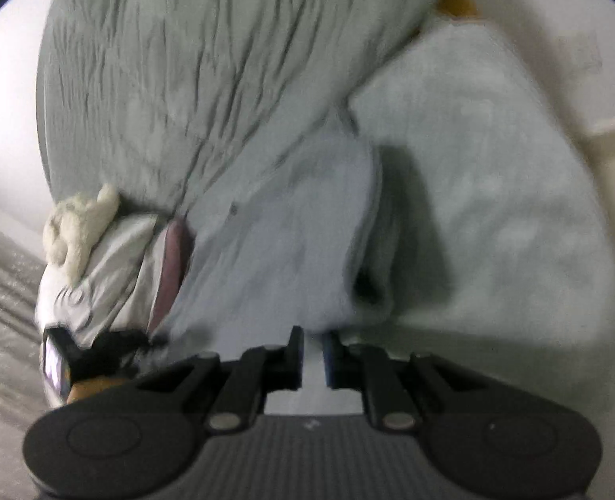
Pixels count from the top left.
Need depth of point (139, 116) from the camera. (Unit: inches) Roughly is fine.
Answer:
12 in
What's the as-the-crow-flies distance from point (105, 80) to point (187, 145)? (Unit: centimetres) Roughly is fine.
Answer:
16 cm
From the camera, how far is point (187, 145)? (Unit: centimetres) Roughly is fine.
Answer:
33 cm
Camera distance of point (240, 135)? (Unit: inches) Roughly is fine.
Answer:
12 in
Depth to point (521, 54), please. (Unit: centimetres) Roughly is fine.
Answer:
12 cm
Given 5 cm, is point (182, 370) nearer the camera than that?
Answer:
No
